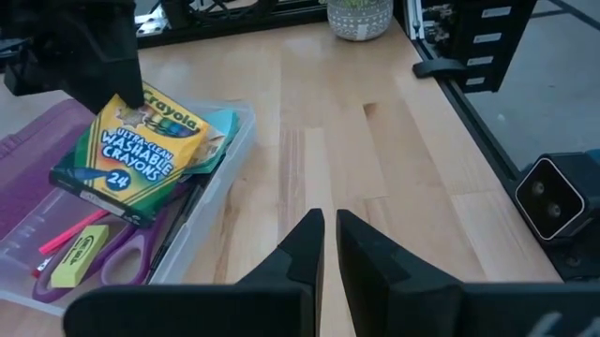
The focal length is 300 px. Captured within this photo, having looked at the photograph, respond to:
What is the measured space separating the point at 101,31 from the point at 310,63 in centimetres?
25.3

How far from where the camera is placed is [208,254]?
0.232 meters

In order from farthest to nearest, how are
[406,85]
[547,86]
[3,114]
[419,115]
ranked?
[547,86], [3,114], [406,85], [419,115]

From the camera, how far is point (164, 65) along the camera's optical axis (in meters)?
0.474

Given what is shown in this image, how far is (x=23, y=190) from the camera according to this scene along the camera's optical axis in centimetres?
30.8

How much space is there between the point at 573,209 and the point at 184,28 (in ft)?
1.850

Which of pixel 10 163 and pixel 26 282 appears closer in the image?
pixel 26 282

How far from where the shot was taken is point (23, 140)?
0.333 m

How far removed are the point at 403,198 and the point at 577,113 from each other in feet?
4.737

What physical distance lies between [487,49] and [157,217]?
1.930ft

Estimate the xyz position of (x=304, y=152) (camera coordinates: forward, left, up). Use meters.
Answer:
(0.296, -0.002, 0.019)

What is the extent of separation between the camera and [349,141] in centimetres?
29.8

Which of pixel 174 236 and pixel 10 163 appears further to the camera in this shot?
pixel 10 163

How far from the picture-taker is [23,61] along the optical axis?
0.792ft

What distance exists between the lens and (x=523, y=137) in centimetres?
117.2

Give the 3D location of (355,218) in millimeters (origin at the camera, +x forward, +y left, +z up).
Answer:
(96, -17, -15)

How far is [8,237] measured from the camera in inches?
8.53
